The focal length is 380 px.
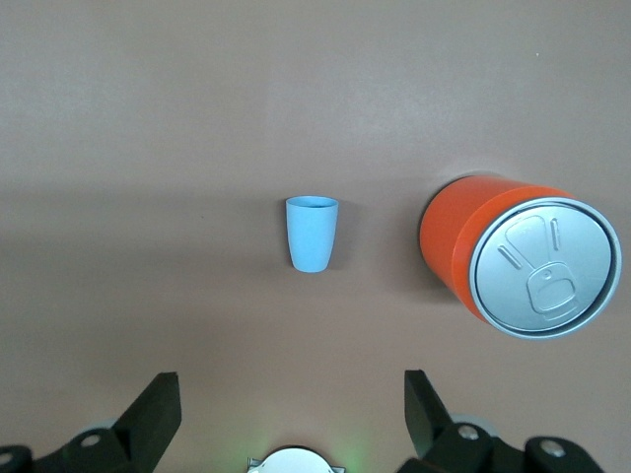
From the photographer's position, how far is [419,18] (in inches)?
21.27

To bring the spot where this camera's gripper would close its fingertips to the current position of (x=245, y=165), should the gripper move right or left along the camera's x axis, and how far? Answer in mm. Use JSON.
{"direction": "left", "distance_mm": 104}

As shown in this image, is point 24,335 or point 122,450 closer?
point 122,450

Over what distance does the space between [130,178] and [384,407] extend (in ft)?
1.939

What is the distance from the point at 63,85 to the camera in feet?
1.898

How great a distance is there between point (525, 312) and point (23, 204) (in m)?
0.761

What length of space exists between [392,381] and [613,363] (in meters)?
0.384

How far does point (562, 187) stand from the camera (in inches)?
23.24

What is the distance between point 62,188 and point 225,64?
1.098 ft

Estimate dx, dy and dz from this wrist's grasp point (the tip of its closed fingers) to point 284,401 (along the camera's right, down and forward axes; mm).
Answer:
(-51, 241, 535)

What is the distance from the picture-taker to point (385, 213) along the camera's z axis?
610 millimetres

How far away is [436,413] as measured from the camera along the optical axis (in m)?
0.116

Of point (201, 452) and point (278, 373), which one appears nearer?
point (278, 373)

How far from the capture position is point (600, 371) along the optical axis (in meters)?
0.663

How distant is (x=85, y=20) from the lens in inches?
21.87

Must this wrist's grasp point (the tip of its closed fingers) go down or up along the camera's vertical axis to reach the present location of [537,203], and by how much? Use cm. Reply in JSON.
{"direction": "up", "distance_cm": 9.6}

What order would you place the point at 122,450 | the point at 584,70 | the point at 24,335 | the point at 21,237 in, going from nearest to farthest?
the point at 122,450 → the point at 584,70 → the point at 21,237 → the point at 24,335

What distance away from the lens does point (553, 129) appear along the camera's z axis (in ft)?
1.870

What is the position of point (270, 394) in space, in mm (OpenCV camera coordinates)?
(-87, 287, 696)

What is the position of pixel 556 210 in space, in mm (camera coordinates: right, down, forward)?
(253, -29, 401)

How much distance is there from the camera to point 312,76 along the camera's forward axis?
1.850ft

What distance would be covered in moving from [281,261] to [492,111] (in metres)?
0.400

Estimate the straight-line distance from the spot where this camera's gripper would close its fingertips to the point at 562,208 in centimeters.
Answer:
37.0

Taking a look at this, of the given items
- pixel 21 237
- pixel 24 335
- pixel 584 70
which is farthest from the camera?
pixel 24 335

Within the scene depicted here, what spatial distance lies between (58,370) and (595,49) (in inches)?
40.52

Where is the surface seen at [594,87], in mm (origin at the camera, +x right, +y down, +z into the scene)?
(405, -221, 554)

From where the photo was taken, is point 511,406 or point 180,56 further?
point 511,406
